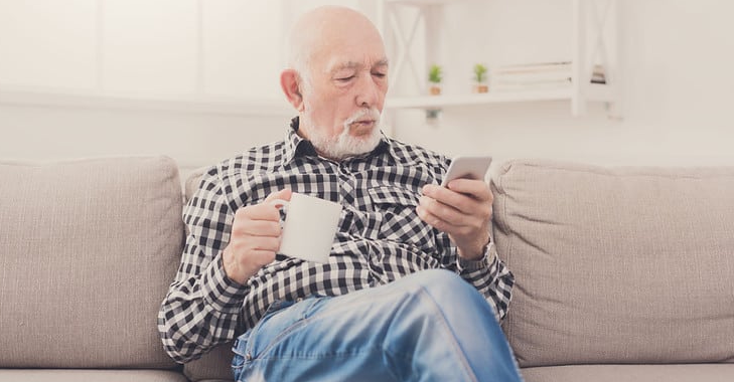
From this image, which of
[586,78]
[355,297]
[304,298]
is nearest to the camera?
[355,297]

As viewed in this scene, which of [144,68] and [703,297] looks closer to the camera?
[703,297]

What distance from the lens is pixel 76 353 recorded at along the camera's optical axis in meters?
1.71

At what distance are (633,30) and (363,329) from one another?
2054mm

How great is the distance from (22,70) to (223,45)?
745 millimetres

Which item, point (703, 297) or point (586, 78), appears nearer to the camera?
point (703, 297)

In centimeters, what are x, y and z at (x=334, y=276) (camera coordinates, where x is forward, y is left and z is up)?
(165, 6, -16)

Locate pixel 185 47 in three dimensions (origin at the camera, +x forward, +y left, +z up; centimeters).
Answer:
(327, 66, 53)

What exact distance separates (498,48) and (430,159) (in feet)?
4.85

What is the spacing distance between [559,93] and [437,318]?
187 centimetres

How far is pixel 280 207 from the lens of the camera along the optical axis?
1.49m

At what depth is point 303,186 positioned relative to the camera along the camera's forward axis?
1802 mm

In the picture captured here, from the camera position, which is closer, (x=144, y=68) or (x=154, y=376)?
(x=154, y=376)

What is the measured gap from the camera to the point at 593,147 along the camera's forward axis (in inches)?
121

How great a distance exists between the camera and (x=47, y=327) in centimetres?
170

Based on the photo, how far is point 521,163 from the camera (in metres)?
1.91

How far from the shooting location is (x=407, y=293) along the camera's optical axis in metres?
1.24

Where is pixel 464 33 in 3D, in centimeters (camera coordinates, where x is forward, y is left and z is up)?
(341, -37, 60)

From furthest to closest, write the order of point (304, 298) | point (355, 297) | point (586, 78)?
point (586, 78) → point (304, 298) → point (355, 297)

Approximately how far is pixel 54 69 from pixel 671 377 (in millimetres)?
2228

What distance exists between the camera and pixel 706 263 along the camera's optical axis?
1819 mm

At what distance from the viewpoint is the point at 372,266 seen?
1.71 meters

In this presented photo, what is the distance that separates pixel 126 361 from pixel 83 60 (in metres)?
1.62
